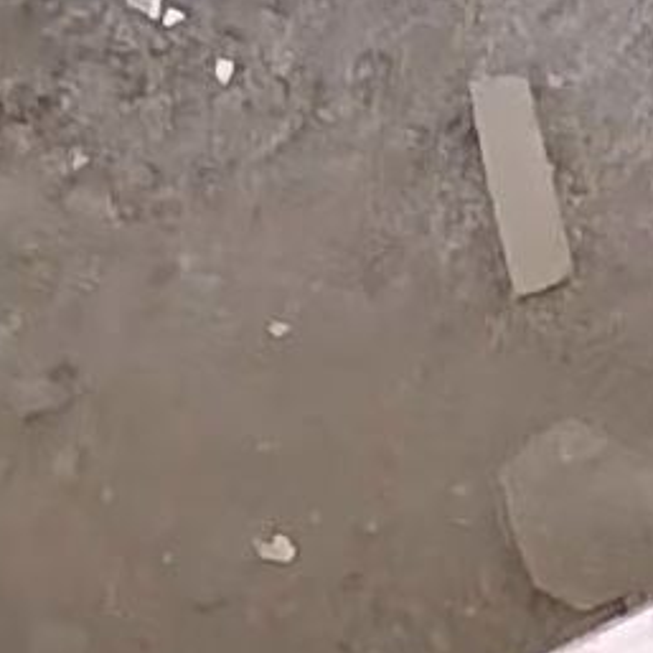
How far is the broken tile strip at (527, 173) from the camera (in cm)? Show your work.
Endpoints: (495, 75), (543, 293)
True size ≈ 10.6 cm
Size in pixels = sqrt((543 - 495)^2 + (293 - 75)^2) = 223 px
Focal length ≈ 1570 px
Distance = focal length * true size / size in pixels = 1570 * 10.6 / 223 = 74.6 cm
